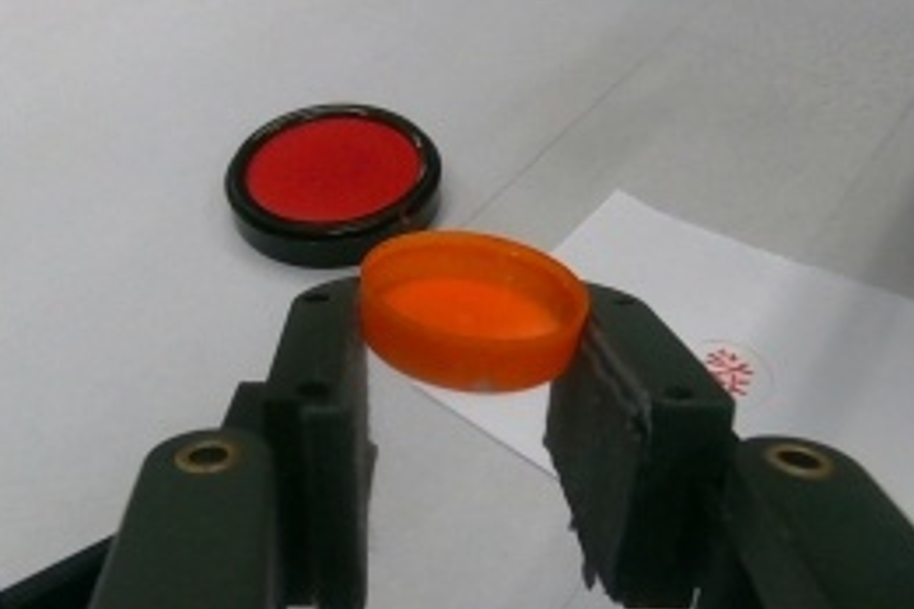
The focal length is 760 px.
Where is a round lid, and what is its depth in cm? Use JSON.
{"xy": [334, 169], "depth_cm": 24.3}
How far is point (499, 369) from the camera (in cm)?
8.0
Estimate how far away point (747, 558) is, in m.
0.070
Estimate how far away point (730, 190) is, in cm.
24.7
